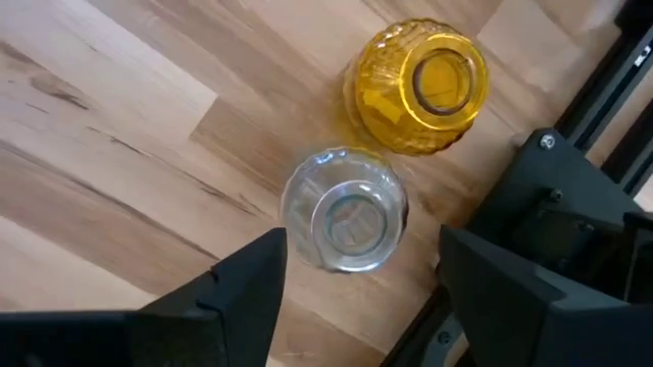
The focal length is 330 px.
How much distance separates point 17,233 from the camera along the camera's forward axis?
197mm

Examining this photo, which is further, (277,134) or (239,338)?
(277,134)

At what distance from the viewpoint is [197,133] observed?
20.5cm

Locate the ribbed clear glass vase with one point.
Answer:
(345,210)

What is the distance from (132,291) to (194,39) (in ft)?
0.537

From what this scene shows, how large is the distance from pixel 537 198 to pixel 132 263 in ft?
0.878

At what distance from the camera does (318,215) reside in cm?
12.9

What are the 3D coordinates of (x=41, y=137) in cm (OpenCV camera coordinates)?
(-17.0, -2.7, 19.1)

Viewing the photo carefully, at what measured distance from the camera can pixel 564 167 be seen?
22.1cm

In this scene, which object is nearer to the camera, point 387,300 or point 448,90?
point 448,90

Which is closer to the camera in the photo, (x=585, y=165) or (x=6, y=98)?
(x=6, y=98)

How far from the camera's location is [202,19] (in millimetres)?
195

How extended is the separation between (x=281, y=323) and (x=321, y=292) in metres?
0.036

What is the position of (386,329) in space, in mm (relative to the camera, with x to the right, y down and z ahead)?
(40, 109, 248)

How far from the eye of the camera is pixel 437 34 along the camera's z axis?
0.128 metres

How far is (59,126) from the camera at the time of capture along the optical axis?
0.629ft

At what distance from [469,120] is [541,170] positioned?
118 mm

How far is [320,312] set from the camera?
237 mm
